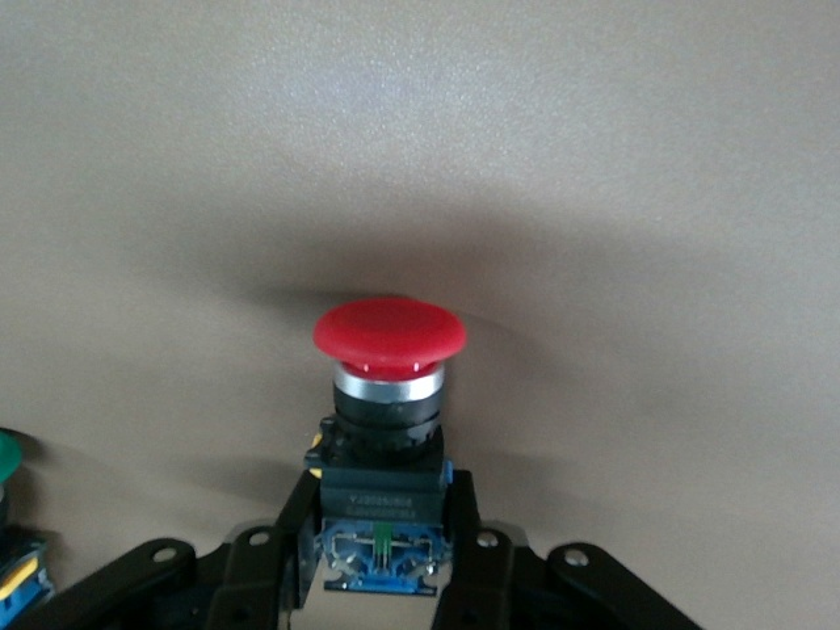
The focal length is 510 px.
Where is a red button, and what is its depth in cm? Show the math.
Position in the image: (383, 337)
Opposite edges: (314, 339), (465, 339)
Apparent size = 465 - 314 = 151 px
Actual size ≈ 3.8 cm
Distance = focal length · actual size / apparent size = 510 · 3.8 / 151 = 12.8 cm
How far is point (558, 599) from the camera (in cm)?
10.4
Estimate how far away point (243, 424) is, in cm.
15.9
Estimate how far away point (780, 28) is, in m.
0.126
